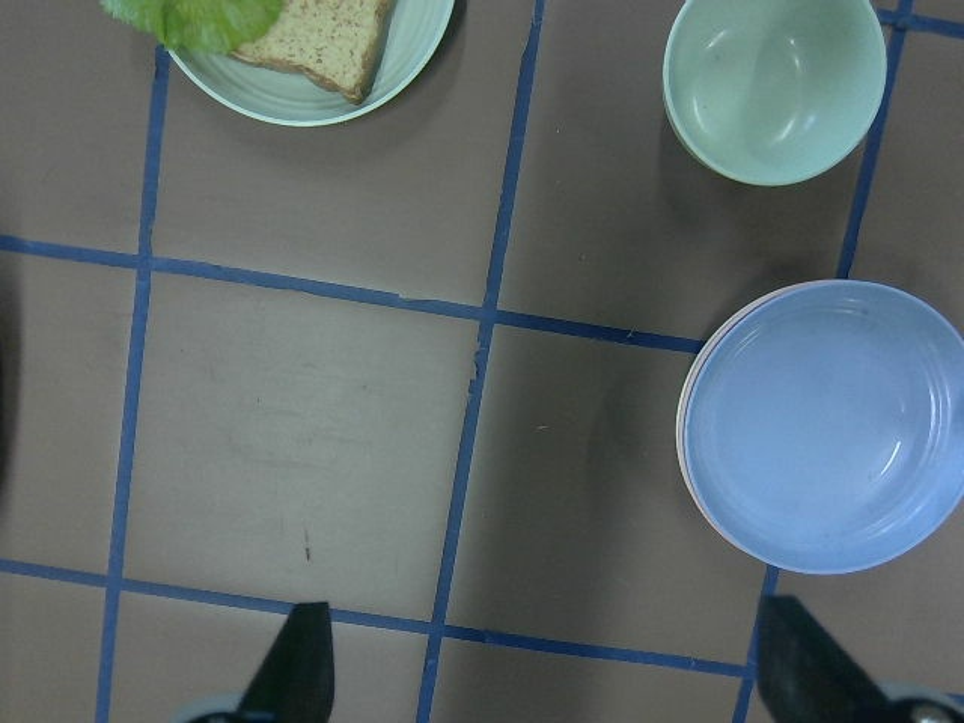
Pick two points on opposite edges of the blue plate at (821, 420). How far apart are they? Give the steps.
Physical size ≈ 20.4 cm
Edge pixels: (820, 282), (820, 573)
Apparent size = 573 - 282 = 291 px
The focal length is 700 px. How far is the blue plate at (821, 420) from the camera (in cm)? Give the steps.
Depth = focal length · physical size / apparent size = 700 · 20.4 / 291 = 49.1 cm
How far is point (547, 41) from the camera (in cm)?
46.8
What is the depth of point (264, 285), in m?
0.489
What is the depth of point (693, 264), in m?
0.490
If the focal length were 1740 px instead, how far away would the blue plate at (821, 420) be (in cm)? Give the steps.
Depth = focal length · physical size / apparent size = 1740 · 20.4 / 291 = 122.0 cm
